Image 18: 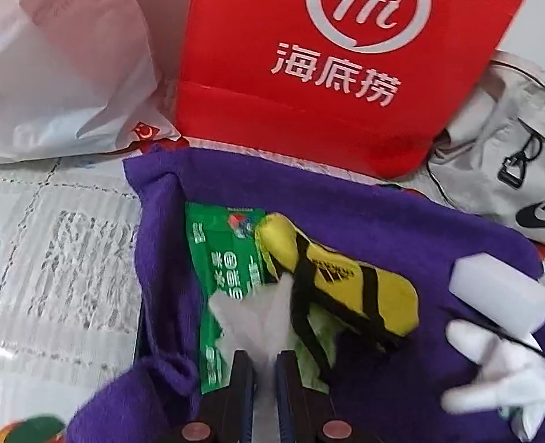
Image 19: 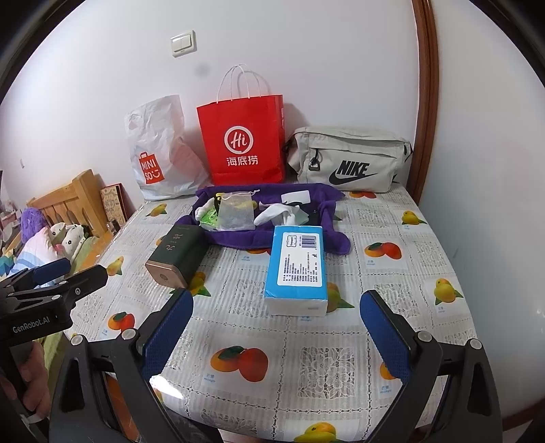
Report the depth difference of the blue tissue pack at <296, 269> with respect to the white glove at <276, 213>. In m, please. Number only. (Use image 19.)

-0.113

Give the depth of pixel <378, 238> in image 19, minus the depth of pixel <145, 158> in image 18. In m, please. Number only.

0.220

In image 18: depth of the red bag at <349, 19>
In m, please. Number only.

0.213

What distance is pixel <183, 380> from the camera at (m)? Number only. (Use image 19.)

0.227

